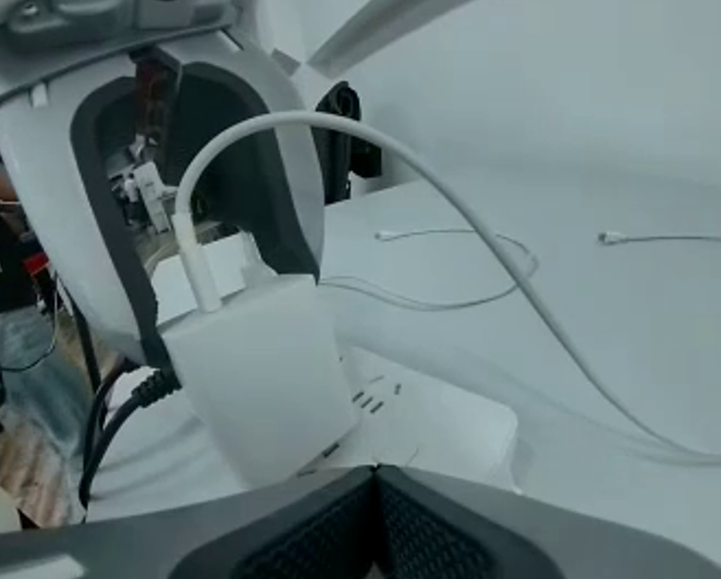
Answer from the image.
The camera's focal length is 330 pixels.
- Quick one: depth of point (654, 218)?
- Roughly 14.1 inches
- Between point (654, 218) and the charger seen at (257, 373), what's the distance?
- Roughly 20.7 inches
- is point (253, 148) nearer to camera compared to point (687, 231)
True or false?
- True
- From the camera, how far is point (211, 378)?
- Roughly 3.6 inches
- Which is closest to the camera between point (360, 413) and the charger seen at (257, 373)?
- The charger seen at (257, 373)
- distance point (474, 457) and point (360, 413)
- Roughly 2.2 inches
